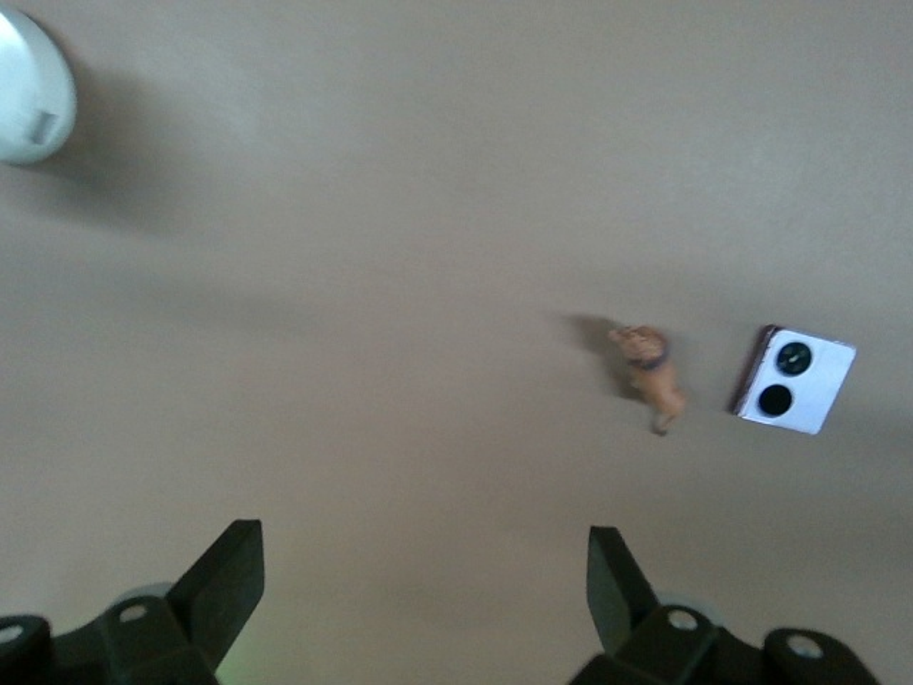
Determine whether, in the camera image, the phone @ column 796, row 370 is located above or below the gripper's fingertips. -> above
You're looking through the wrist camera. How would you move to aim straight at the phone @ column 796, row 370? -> 11.9 inches right, 0.6 inches up
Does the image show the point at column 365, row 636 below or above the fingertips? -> below
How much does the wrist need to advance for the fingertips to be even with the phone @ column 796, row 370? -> 12.4 inches
